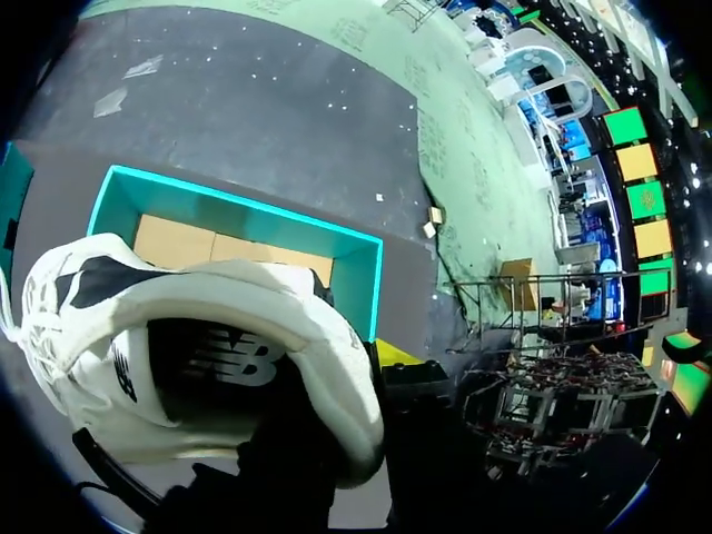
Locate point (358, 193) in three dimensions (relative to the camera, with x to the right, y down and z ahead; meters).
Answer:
(0.002, -0.404, 1.457)

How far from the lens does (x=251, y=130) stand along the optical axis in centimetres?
108.8

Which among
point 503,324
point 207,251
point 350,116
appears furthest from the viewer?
point 503,324

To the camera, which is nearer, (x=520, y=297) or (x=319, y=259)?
(x=319, y=259)

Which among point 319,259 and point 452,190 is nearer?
point 319,259

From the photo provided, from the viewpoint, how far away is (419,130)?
196.6cm

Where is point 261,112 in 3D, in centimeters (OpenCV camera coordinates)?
(-57.1, -85.3, 112.5)

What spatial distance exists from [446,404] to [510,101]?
7202 mm

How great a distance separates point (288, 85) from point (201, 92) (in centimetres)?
59.7

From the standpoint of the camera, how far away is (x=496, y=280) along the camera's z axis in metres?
2.336

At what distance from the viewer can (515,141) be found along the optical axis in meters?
4.080

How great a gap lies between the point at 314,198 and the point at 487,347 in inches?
88.39

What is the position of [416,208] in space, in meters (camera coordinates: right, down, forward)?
(0.446, -0.370, 1.745)

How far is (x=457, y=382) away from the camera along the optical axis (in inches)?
70.53

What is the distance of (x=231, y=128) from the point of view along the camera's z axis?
1.019 m

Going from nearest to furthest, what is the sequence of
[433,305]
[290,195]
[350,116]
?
[290,195]
[350,116]
[433,305]

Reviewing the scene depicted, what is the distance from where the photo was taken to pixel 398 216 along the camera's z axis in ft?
5.344

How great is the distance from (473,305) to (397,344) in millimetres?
1787

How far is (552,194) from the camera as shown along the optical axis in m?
5.336

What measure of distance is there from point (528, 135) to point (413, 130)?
4.372 m

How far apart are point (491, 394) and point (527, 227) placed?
2.918 meters

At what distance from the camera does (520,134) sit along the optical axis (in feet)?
13.054

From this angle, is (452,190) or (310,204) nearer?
(310,204)
